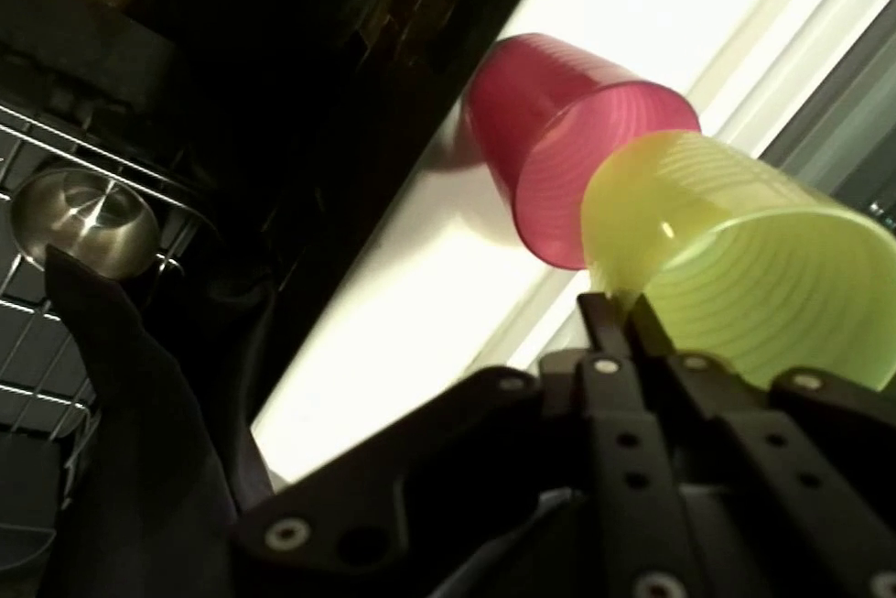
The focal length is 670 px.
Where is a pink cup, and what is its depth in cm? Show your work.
Pixel: (556, 104)
Endpoints: (504, 198), (615, 65)
Span in pixels = sqrt((615 - 504)**2 + (198 - 65)**2) = 173 px
Real span ~ 5.8 cm
Depth = focal length * real span / span in pixels = 670 * 5.8 / 173 = 22.5 cm
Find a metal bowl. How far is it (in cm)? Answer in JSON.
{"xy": [80, 214], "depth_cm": 47.1}
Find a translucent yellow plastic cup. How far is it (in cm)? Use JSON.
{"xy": [776, 280], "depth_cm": 18.8}
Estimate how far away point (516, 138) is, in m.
0.23
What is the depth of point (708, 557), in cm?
8.4
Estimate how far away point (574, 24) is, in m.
0.29
